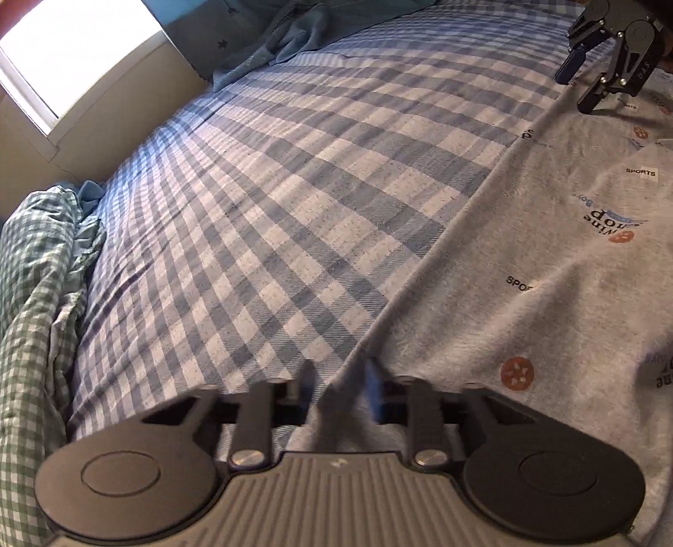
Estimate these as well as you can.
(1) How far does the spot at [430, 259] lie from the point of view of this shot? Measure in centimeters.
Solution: I'd say 17.1 cm.
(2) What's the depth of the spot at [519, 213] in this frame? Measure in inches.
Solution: Maybe 6.5 in.
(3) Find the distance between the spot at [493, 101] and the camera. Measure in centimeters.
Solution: The camera is 23.2 cm from the spot at [493, 101].
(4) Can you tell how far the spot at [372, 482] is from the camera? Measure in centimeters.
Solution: 5.3 cm from the camera.
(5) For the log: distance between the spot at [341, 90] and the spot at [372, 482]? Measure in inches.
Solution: I get 16.6 in.
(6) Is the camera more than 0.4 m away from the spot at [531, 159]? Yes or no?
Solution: no
